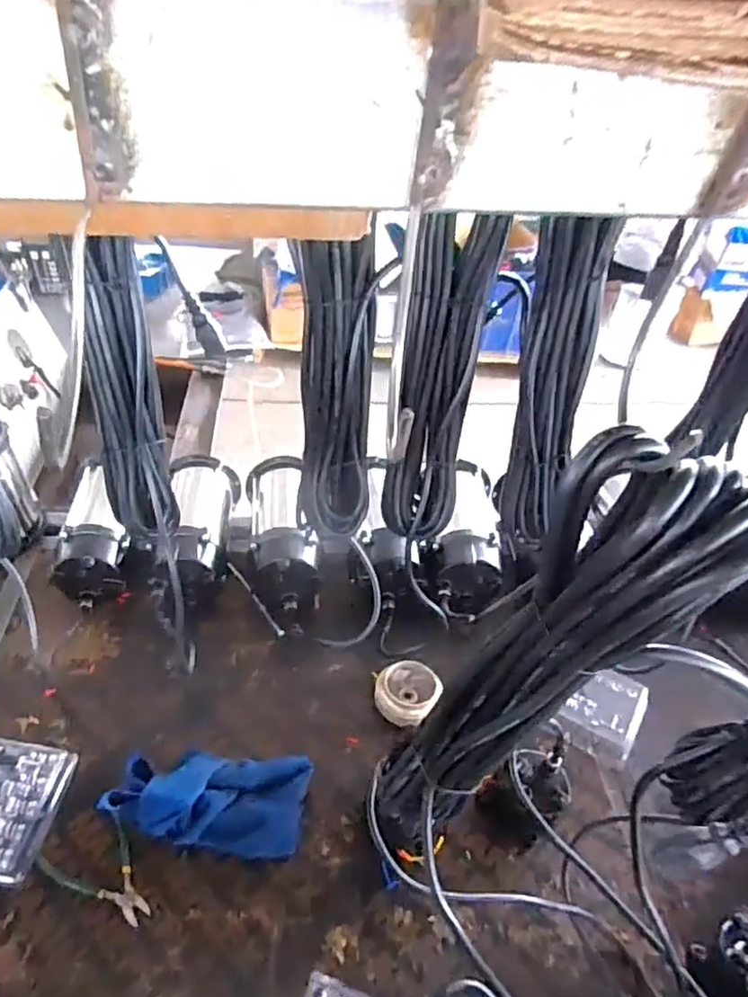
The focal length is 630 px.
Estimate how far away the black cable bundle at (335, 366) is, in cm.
60.2
